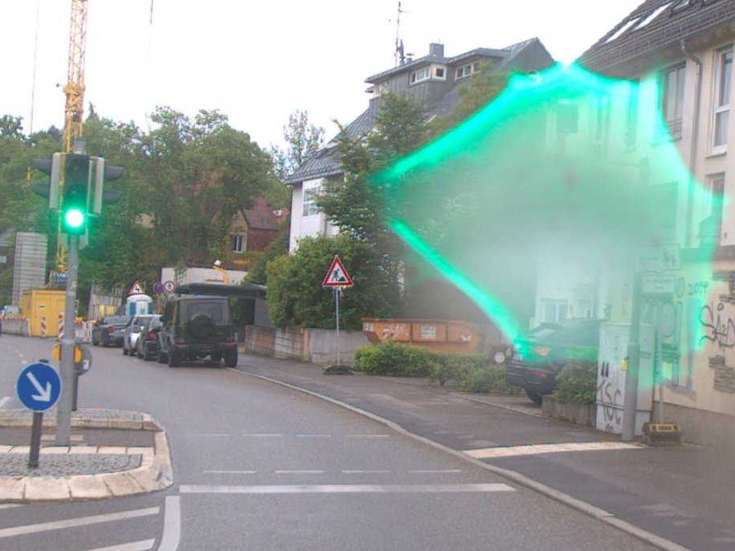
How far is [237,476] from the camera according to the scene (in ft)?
41.6

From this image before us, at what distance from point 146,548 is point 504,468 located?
554cm

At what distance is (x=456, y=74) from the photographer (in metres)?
60.1

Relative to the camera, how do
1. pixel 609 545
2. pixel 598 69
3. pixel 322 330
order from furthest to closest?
pixel 322 330, pixel 598 69, pixel 609 545

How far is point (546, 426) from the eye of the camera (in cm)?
1881

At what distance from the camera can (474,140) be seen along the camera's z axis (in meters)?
50.5

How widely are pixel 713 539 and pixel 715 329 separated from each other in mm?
6597

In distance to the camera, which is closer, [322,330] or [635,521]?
[635,521]

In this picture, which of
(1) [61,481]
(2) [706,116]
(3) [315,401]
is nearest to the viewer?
(1) [61,481]

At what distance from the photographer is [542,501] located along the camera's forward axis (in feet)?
37.1

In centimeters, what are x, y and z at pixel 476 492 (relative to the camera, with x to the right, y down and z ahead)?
(101, 190, 1181)

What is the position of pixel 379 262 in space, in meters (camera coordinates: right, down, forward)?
(0.41, -0.42, 42.49)

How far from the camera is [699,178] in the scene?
30.0m

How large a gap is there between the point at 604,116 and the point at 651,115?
2.98m

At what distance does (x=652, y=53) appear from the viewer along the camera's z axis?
3178 centimetres

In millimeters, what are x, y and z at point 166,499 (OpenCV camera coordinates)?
(-1704, 1818, 11022)

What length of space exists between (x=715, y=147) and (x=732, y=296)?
1560 cm

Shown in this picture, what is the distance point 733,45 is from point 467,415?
12.8 meters

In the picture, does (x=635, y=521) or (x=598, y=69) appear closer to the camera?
(x=635, y=521)

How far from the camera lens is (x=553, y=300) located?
128 ft

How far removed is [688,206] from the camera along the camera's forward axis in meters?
30.5

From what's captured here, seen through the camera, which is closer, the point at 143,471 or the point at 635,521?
the point at 635,521

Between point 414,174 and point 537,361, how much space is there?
66.0 feet
